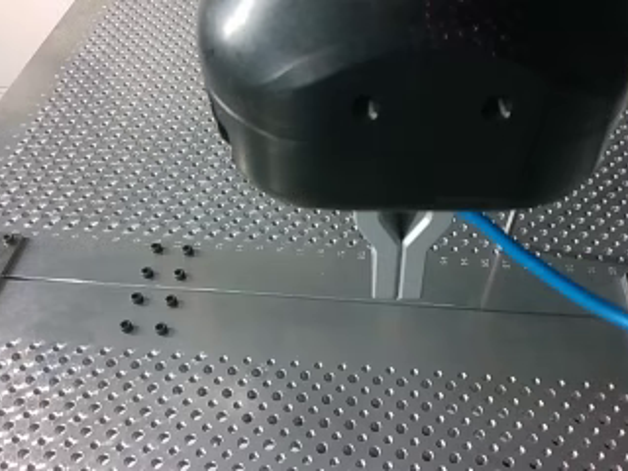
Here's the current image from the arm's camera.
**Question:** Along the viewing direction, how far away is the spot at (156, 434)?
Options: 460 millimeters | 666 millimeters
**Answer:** 460 millimeters

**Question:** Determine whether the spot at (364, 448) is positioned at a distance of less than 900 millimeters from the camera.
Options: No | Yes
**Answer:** Yes

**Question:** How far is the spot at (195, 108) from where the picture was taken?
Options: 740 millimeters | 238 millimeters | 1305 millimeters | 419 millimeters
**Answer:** 740 millimeters

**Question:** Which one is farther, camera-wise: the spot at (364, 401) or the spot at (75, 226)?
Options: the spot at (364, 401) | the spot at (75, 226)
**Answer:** the spot at (75, 226)

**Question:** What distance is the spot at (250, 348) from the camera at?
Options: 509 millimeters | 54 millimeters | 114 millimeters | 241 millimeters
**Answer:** 509 millimeters

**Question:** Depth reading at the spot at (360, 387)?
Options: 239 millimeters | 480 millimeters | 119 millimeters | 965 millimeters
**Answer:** 480 millimeters

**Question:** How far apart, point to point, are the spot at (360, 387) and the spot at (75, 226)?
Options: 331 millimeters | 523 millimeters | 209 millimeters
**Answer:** 331 millimeters

